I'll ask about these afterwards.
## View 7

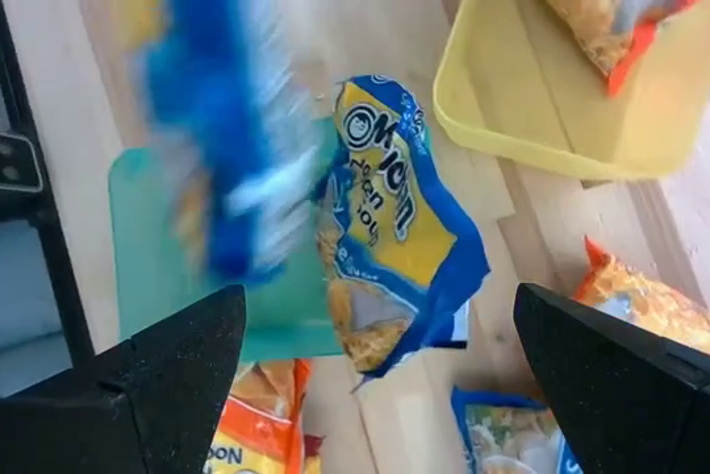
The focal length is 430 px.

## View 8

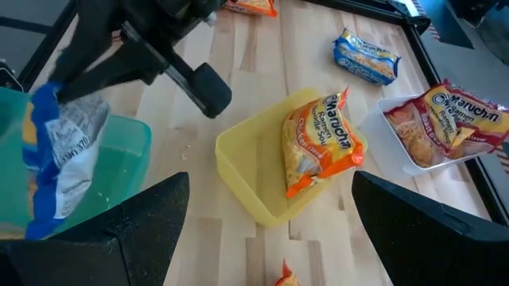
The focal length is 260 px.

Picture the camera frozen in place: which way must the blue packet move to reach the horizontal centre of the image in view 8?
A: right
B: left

A

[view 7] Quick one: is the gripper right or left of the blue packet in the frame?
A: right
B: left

B

